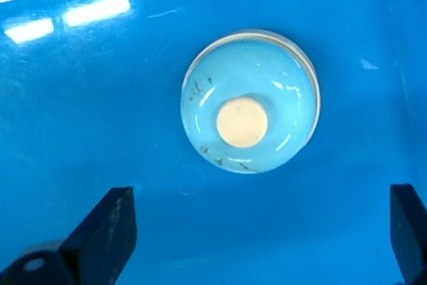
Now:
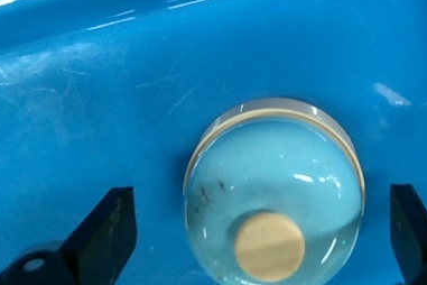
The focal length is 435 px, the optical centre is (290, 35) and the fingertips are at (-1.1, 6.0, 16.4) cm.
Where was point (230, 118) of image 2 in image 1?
[218, 40]
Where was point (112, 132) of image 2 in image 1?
[128, 52]
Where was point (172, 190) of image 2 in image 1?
[174, 99]
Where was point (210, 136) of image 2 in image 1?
[203, 52]
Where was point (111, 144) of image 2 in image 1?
[127, 61]
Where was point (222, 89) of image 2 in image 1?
[213, 21]
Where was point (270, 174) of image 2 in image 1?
[246, 74]
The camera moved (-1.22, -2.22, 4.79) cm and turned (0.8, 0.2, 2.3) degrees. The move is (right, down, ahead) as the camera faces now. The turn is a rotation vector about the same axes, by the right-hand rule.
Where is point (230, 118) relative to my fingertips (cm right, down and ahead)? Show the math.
Match in image 1: (218, 40)
Lens distortion: small
Without the rotation = (218, 40) rotated by (-0.8, -0.2, -2.3) degrees = (217, 49)
Shift in y = 49 - 118 = -69 px
Pixels from centre = 49 - 35 = 14 px
Depth = (focal length * move down - pixels from centre * move ahead) / shift = (435 * (-2.22) - 14 * 4.79) / (-69) = (-965.7 - 67.06) / (-69) = -1032.76 / (-69) = 15.0 cm
Right of the camera = (x - centre x) * depth / focal length = (230 - 290) * 15.0 / 435 = -2.1 cm
Down from the camera = (y - centre y) * depth / focal length = (118 - 35) * 15.0 / 435 = 2.9 cm
Offset = (right, down, depth) - fingertips = (-2.1, 2.9, 15.0) - (-1.1, 6.0, 16.4) = (-1.0, -3.1, -1.4) cm
Between the fingers? no
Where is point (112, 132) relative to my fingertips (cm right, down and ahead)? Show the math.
Match in image 1: (128, 52)
Lens distortion: small
Without the rotation = (128, 52) rotated by (-0.8, -0.2, -2.3) degrees = (127, 65)
Shift in y = 65 - 132 = -67 px
Pixels from centre = 65 - 35 = 30 px
Depth = (focal length * move down - pixels from centre * move ahead) / shift = (435 * (-2.22) - 30 * 4.79) / (-67) = (-965.7 - 143.7) / (-67) = -1109.4 / (-67) = 16.6 cm
Right of the camera = (x - centre x) * depth / focal length = (112 - 290) * 16.6 / 435 = -6.8 cm
Down from the camera = (y - centre y) * depth / focal length = (132 - 35) * 16.6 / 435 = 3.7 cm
Offset = (right, down, depth) - fingertips = (-6.8, 3.7, 16.6) - (-1.1, 6.0, 16.4) = (-5.7, -2.3, 0.2) cm
Between the fingers? no
